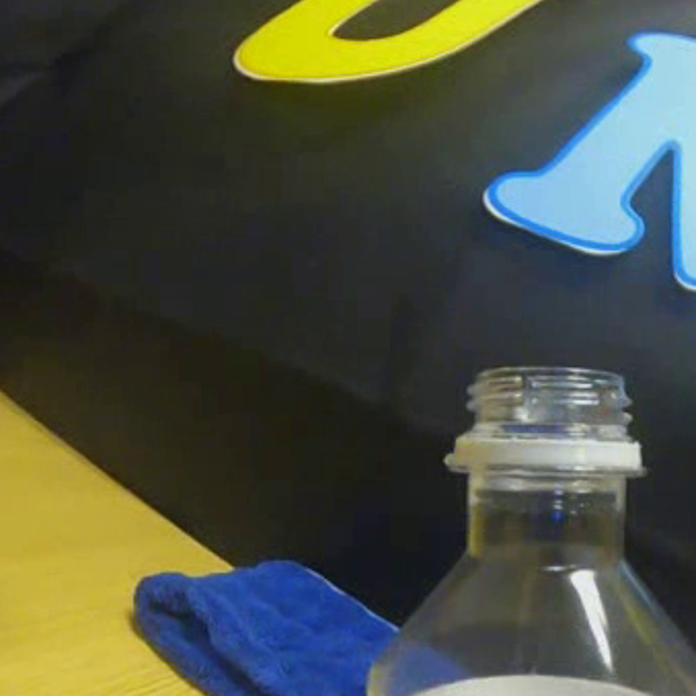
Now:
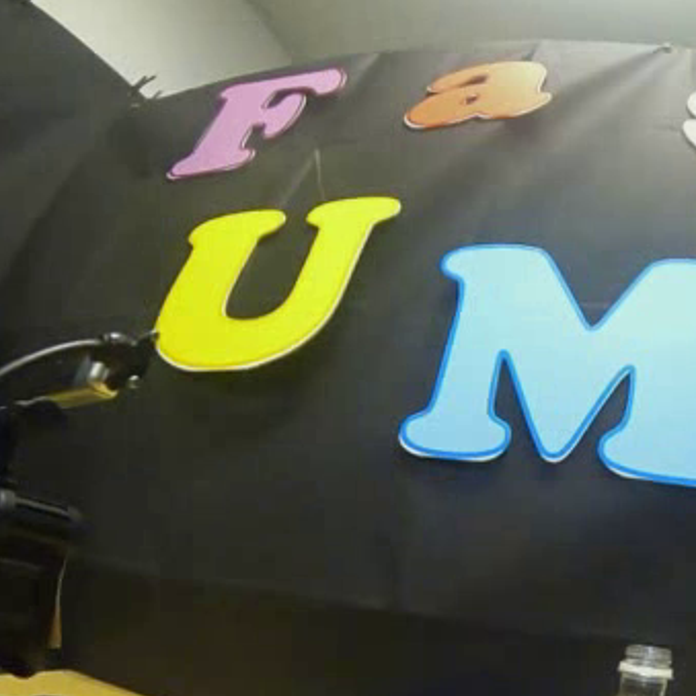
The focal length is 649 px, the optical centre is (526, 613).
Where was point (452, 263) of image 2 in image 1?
[643, 42]
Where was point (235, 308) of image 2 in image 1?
[346, 31]
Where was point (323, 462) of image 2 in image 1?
[372, 204]
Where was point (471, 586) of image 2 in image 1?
hidden
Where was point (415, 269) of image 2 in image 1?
[593, 38]
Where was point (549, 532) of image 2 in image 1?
[643, 382]
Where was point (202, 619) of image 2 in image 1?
[142, 371]
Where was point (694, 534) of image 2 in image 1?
out of view
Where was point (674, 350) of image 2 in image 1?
out of view
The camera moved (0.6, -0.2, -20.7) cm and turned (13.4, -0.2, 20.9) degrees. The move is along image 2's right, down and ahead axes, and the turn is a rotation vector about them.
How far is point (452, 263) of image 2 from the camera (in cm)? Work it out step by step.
In image 1: (643, 42)
Lens distortion: too large to triangulate
Depth by eye ≈ 66.4 cm
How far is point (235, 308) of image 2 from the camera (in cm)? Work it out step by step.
In image 1: (346, 31)
Lens distortion: too large to triangulate
Depth by eye ≈ 68.5 cm
